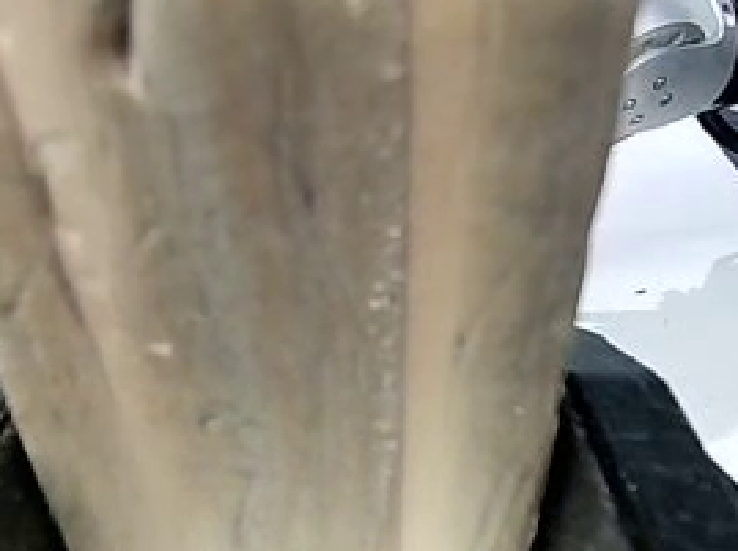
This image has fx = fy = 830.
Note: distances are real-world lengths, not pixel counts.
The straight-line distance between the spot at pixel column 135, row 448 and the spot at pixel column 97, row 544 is 1.5 cm.
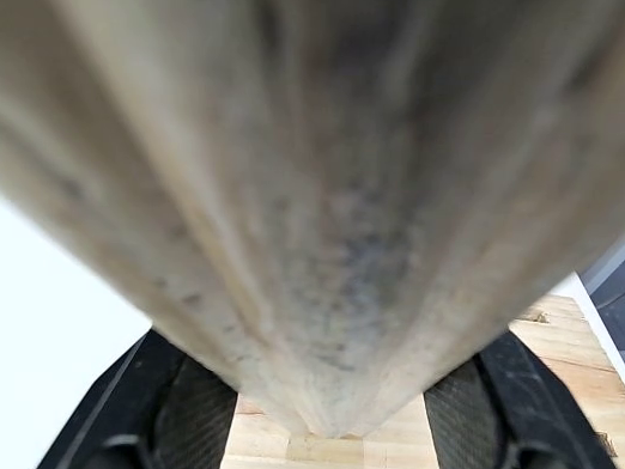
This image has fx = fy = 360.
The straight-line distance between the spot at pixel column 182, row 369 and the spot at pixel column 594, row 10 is 7.0 cm.
